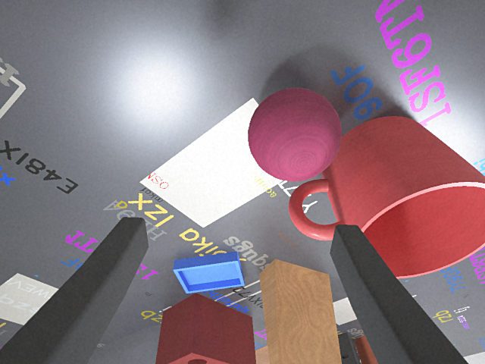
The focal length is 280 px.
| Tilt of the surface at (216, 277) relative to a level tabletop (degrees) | 1 |
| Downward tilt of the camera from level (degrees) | 49 |
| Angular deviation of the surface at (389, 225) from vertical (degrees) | 2 |
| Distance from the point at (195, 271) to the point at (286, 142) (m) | 0.214 |
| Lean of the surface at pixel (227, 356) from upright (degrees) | 0 |
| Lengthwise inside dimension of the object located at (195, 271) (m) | 0.060 |
